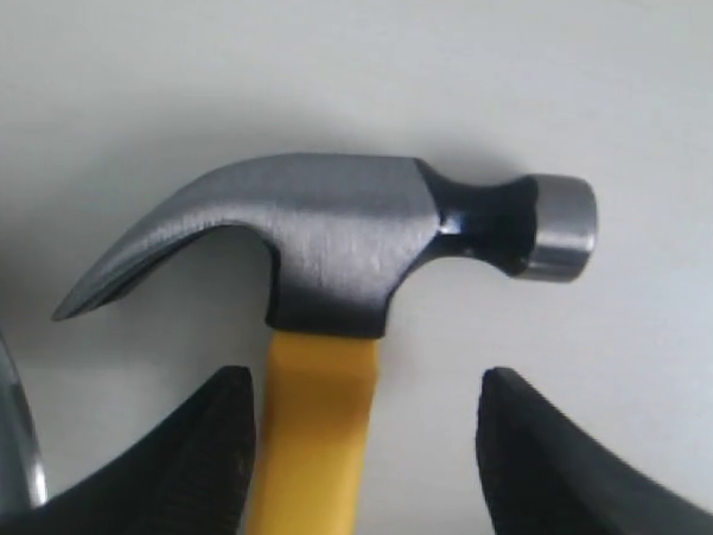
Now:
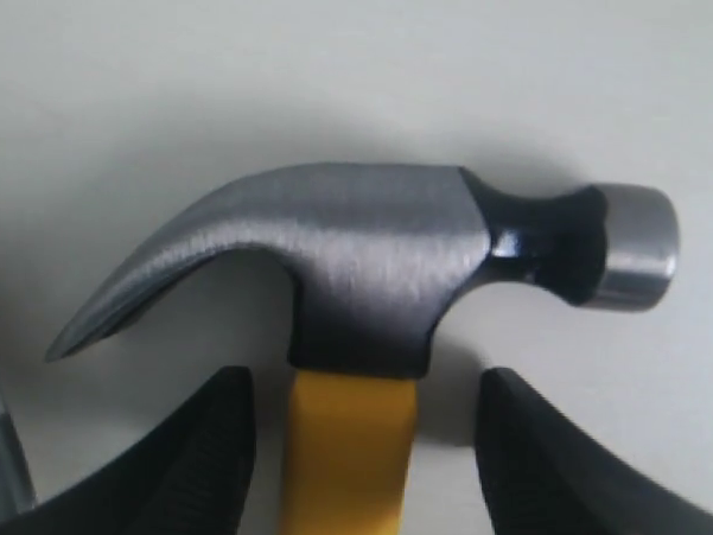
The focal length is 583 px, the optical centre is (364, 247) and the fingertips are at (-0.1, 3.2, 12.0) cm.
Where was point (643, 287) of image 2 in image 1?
[568, 260]
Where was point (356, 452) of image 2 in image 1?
[324, 400]
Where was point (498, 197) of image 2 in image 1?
[448, 184]
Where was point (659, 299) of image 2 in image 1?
[580, 271]
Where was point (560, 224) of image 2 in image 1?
[499, 207]
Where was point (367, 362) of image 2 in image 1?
[334, 323]
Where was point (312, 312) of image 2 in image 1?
[287, 281]
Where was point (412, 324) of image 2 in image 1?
[373, 291]
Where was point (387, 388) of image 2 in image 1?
[351, 347]
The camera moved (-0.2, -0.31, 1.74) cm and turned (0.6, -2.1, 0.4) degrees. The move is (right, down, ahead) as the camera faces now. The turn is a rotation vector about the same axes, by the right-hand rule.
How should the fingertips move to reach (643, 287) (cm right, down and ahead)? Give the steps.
Same point in image 1: (568, 260)
Lens distortion: small
Corrected for the turn = (568, 260) rotated by (-0.6, 2.1, -0.4) degrees = (592, 265)
Parallax in x = 592 − 643 = -51 px
Pixels from centre = 592 − 364 = 228 px
Depth = (focal length × move right − pixels from centre × move ahead) / parallax = (583 × (-0.2) − 228 × 1.74) / (-51) = (-116.6 − 396.72) / (-51) = -513.32 / (-51) = 10.1 cm
Right of the camera = (x − centre x) × depth / focal length = (643 − 364) × 10.1 / 583 = 4.8 cm
Down from the camera = (y − centre y) × depth / focal length = (287 − 247) × 10.1 / 583 = 0.7 cm
From the fingertips = (right, down, depth) − fingertips = (4.8, 0.7, 10.1) − (-0.1, 3.2, 12.0) = (4.9, -2.5, -1.9) cm
Between the fingers? no
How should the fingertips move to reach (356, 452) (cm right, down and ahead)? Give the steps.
Same point in image 1: (324, 400)
Lens distortion: small
Corrected for the turn = (324, 400) rotated by (-0.6, 2.1, -0.4) degrees = (346, 406)
Parallax in y = 406 − 452 = -46 px
Pixels from centre = 406 − 247 = 159 px
Depth = (focal length × move down − pixels from centre × move ahead) / parallax = (583 × (-0.31) − 159 × 1.74) / (-46) = (-180.73 − 276.66) / (-46) = -457.39 / (-46) = 9.9 cm
Right of the camera = (x − centre x) × depth / focal length = (356 − 364) × 9.9 / 583 = -0.1 cm
Down from the camera = (y − centre y) × depth / focal length = (452 − 247) × 9.9 / 583 = 3.5 cm
From the fingertips = (right, down, depth) − fingertips = (-0.1, 3.5, 9.9) − (-0.1, 3.2, 12.0) = (0.0, 0.3, -2.1) cm
Between the fingers? yes
